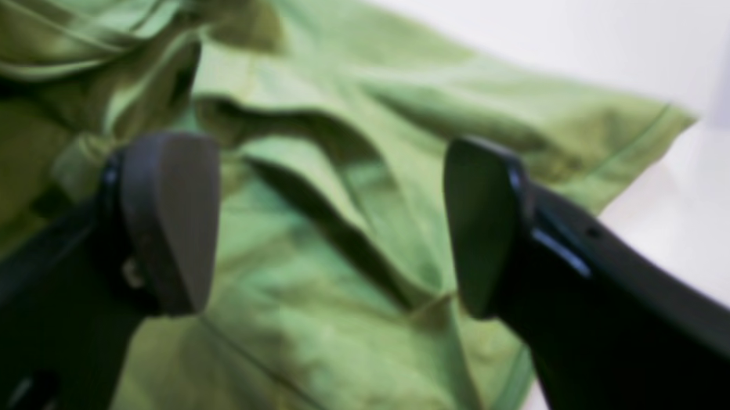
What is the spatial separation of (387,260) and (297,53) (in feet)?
0.306

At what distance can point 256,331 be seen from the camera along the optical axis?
6.66 inches

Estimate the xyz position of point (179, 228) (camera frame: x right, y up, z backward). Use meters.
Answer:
(-0.035, -0.004, -0.077)

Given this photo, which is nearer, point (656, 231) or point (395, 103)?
point (395, 103)

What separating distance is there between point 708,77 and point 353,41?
21.3cm

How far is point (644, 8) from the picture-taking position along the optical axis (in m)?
0.260

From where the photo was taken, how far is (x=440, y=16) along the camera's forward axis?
22.4cm

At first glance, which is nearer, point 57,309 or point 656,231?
point 57,309

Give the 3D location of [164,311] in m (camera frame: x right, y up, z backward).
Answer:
(-0.039, -0.021, -0.081)

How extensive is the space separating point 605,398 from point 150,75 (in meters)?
0.161

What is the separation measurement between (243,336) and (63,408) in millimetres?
109

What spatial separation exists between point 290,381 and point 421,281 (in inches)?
2.58

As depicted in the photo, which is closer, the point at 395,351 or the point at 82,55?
the point at 82,55

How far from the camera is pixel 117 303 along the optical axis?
0.075 meters

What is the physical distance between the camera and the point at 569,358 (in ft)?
0.233

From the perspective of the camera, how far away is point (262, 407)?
0.166m

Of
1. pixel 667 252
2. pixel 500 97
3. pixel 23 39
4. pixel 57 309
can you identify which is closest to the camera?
pixel 57 309

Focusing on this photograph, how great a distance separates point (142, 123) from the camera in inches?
5.99

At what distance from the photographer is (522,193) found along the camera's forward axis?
0.253 feet

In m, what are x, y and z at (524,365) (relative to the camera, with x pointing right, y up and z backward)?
(0.070, -0.071, -0.198)

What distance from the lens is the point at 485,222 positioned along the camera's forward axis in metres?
0.086

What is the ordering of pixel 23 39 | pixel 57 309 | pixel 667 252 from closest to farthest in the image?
1. pixel 57 309
2. pixel 23 39
3. pixel 667 252

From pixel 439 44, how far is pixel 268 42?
0.299 ft
